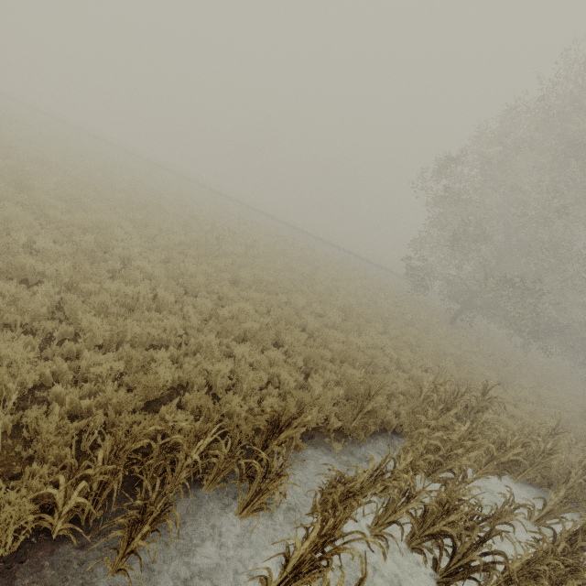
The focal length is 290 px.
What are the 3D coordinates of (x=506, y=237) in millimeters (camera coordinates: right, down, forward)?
(15141, -3923, 20750)

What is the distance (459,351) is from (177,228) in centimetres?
1636

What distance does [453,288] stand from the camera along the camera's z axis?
23.6 meters

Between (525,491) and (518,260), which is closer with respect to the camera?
(525,491)

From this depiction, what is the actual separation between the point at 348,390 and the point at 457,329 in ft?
55.7

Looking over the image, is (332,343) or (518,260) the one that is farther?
(518,260)

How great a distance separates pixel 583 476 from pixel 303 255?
57.7 ft

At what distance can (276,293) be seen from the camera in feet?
43.1

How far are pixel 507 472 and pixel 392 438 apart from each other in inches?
126

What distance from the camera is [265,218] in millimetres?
33625

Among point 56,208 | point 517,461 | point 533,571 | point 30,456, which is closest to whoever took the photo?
point 30,456

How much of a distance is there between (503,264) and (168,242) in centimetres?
2375

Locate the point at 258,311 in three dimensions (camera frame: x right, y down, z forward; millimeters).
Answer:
(-1220, 667, 10414)

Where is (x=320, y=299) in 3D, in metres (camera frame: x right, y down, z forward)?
(1.38, 0.34, 14.52)

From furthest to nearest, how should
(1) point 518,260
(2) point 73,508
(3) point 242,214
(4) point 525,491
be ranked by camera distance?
(3) point 242,214, (1) point 518,260, (4) point 525,491, (2) point 73,508

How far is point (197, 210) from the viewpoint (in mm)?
20875

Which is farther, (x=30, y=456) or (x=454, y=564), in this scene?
(x=454, y=564)

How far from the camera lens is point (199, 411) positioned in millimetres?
5645

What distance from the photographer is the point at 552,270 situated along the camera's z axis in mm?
17891

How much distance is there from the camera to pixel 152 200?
17.7 m

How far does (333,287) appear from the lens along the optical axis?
1655cm

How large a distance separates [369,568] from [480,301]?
2342cm
